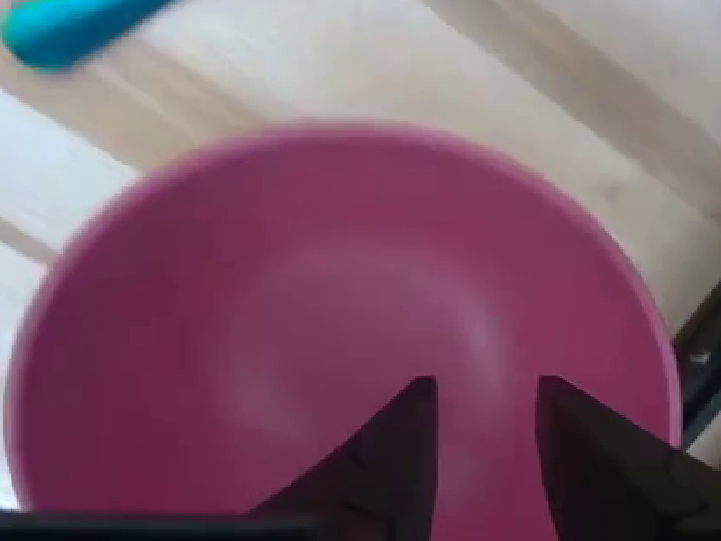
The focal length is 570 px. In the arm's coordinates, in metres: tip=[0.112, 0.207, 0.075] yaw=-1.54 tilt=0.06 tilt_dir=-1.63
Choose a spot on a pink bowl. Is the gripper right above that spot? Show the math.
Pink bowl: pixel (326, 314)
Where the gripper would land: (450, 270)
Error right in the image ≈ -0.040 m
Error up in the image ≈ -0.015 m
Image right, in the arm's axes = (cos(yaw), sin(yaw)) = (cos(-1.54), sin(-1.54)) = (0.031, -1.000)
Image up, in the arm's axes = (-sin(yaw), cos(yaw)) = (1.000, 0.031)
Move = error right × image right + error up × image up = -0.040 × (0.031, -1.000) + (-0.015) × (1.000, 0.031) = (-0.016, 0.040) m
Target = tip + move = (0.112, 0.207) + (-0.016, 0.040) = (0.096, 0.247) m
Distance to move = √((-0.016)² + 0.040²) = 0.043 m
Lined up (within 0.02 m)? 0.043 ≥ 0.02, so no
